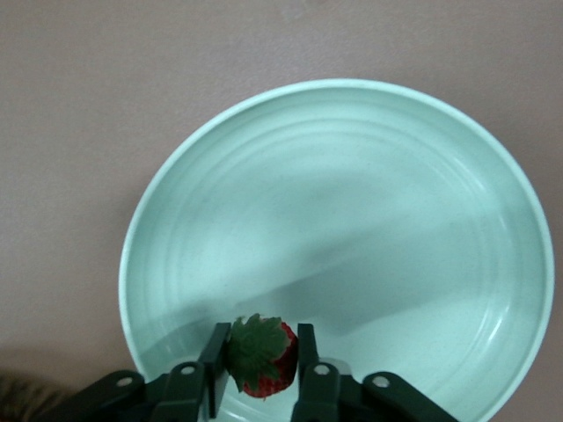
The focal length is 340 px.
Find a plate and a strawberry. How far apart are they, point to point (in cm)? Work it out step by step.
Plate: pixel (369, 177), depth ≈ 16.2 cm
Strawberry: pixel (261, 354), depth ≈ 13.4 cm
Offset across the image ≈ 8.8 cm
Depth offset = 16.2 - 13.4 = 2.8 cm
Total distance = √(offset across the image² + depth offset²) = √(8.8² + 2.8²) = 9.2 cm
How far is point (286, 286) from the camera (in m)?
0.173
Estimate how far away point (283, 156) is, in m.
0.157
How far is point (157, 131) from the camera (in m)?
0.165
